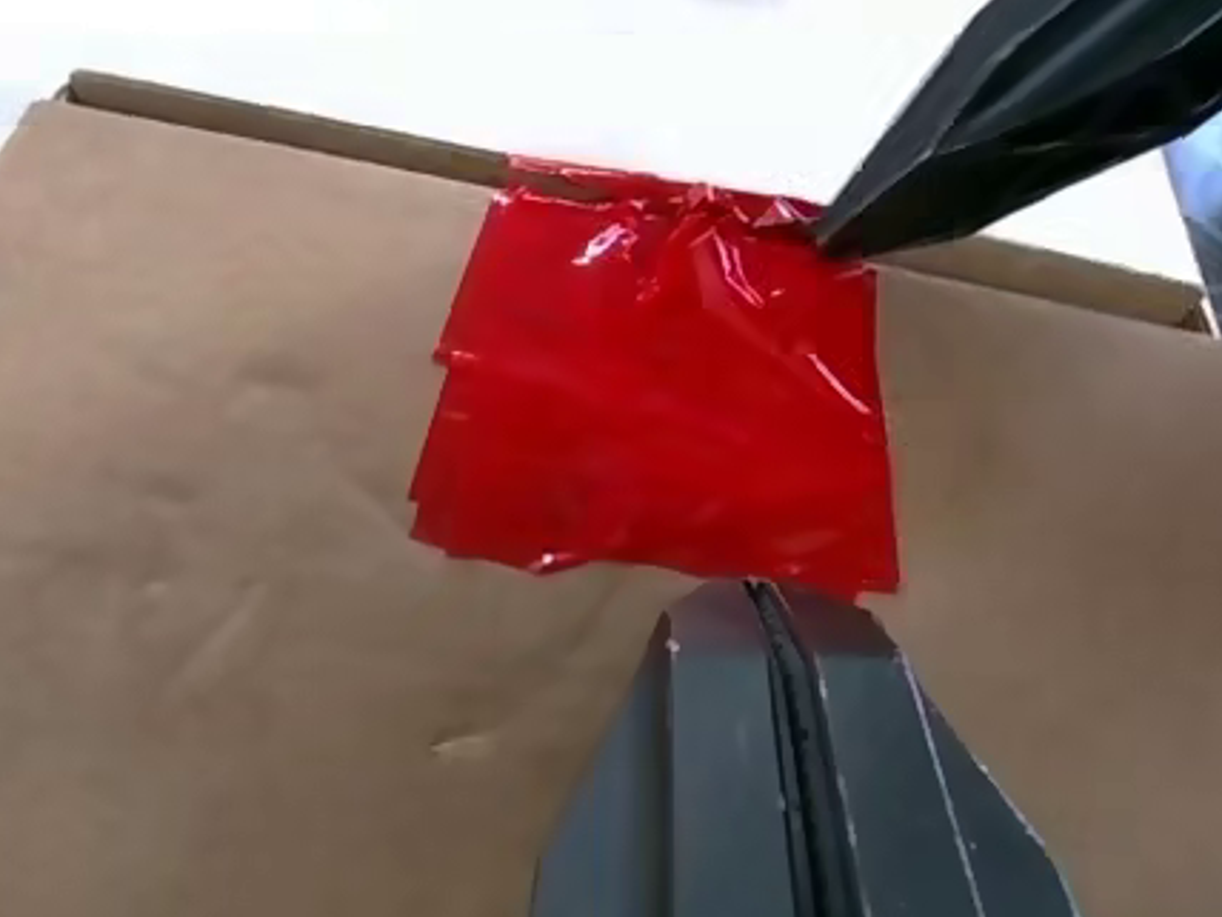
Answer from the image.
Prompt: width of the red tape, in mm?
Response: 50 mm

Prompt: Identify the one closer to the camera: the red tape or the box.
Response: The box

